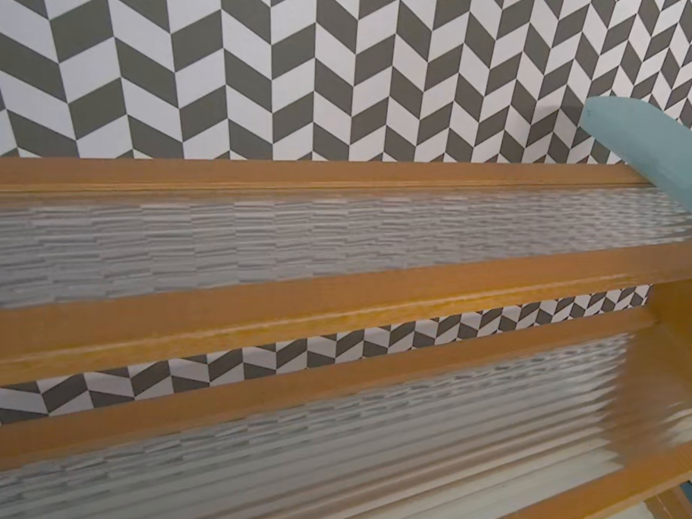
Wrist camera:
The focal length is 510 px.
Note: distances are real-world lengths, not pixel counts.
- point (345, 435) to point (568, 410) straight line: 146 millimetres
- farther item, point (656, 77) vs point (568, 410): point (656, 77)
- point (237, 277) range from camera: 196 millimetres
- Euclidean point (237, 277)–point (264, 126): 176 millimetres
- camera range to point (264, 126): 350 millimetres
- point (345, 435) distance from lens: 306 millimetres
